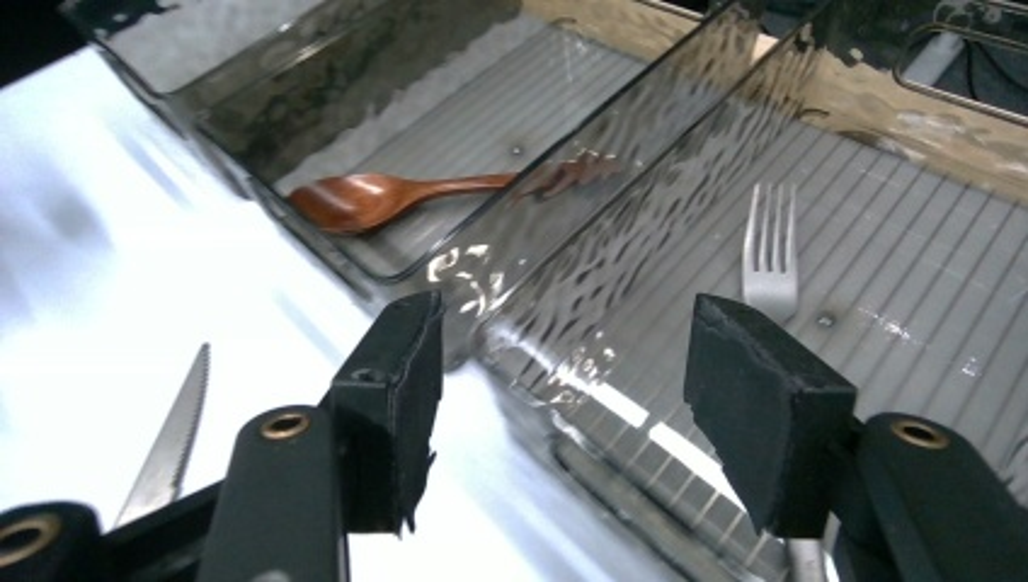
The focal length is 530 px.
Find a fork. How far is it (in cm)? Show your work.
Position in the image: (769, 243)
Edges: (743, 254), (794, 254)
Span in pixels = 794 - 743 = 51 px
Real span ≈ 2.3 cm
Distance = focal length * real span / span in pixels = 530 * 2.3 / 51 = 23.9 cm
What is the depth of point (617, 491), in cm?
13.8
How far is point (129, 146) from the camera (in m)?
0.370
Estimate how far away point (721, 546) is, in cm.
18.6
